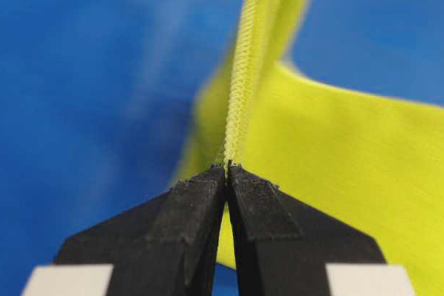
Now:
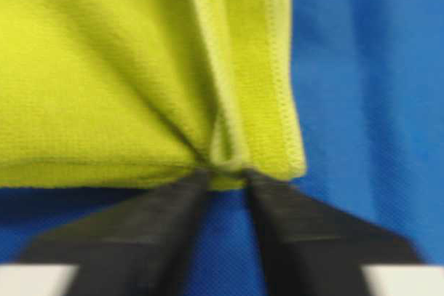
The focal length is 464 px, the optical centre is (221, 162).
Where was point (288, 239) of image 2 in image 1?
on the gripper
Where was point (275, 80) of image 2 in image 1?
out of view
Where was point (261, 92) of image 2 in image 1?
out of view
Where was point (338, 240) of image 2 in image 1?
on the gripper
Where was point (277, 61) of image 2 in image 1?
out of view
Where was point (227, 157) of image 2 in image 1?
moved
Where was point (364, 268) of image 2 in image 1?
on the gripper
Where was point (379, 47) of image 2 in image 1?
out of view
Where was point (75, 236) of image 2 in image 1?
on the gripper
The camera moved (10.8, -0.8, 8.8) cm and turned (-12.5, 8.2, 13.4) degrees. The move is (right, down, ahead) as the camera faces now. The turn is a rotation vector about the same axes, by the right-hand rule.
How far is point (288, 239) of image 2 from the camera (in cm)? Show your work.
In image 1: it moves with the camera, so can't triangulate
Estimated depth ≈ 9.7 cm
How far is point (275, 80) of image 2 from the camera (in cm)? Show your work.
In image 1: out of view, so can't triangulate
Estimated depth ≈ 17.2 cm
